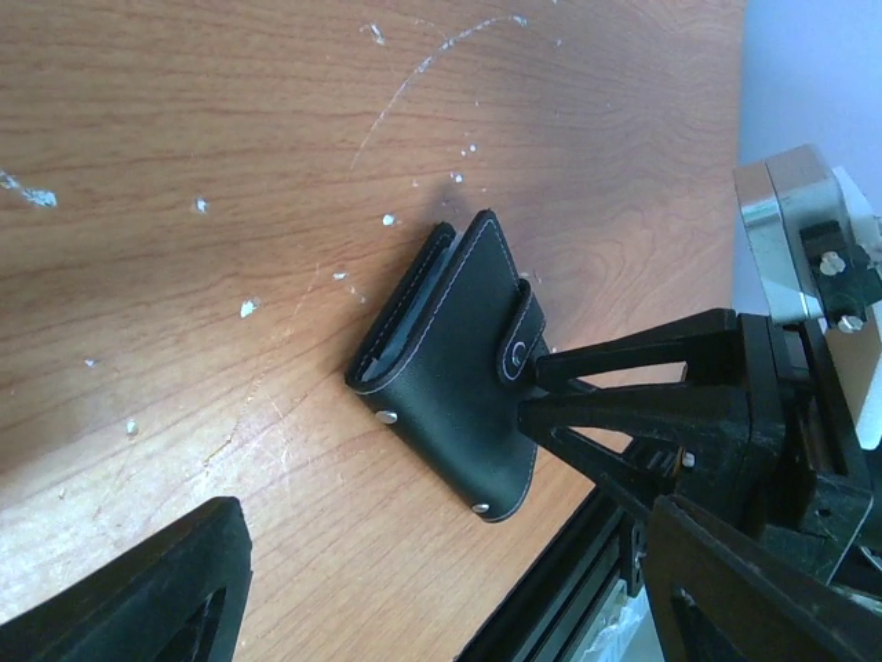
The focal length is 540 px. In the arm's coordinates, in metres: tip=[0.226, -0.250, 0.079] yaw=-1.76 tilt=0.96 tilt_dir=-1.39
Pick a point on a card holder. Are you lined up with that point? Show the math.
Card holder: pixel (443, 371)
Spot straight below the gripper: (228, 448)
Error right in the picture ≈ 0.065 m
Error up in the picture ≈ 0.011 m
Picture right, in the arm's axes = (cos(yaw), sin(yaw)) = (cos(-1.76), sin(-1.76)) = (-0.188, -0.982)
Picture up, in the arm's axes = (-sin(yaw), cos(yaw)) = (0.982, -0.188)
Move = error right * picture right + error up * picture up = 0.065 * (-0.188, -0.982) + 0.011 * (0.982, -0.188) = (-0.001, -0.066) m
Target = tip + move = (0.226, -0.250) + (-0.001, -0.066) = (0.225, -0.316) m
Length of the move = sqrt((-0.001)^2 + (-0.066)^2) = 0.066 m
Lined up (within 0.02 m)? 0.066 >= 0.02, so no
